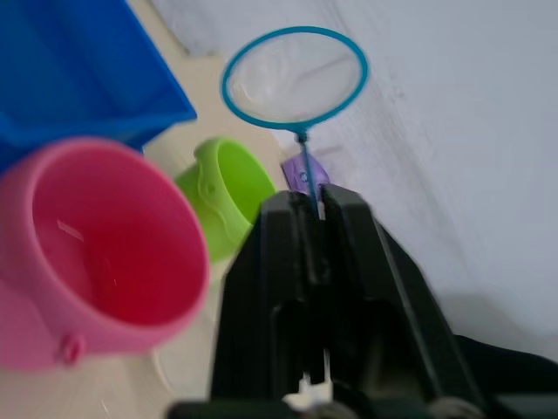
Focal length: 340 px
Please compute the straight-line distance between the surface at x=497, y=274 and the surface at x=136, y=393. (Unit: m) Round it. 0.85
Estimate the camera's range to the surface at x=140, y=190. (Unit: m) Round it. 0.21
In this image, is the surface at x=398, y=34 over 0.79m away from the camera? no
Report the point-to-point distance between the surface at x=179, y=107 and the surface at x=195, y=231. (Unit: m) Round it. 0.15
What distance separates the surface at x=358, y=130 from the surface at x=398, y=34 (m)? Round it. 0.19
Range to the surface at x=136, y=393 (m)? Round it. 0.23
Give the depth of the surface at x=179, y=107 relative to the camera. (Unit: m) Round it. 0.32
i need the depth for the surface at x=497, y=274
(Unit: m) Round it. 0.81
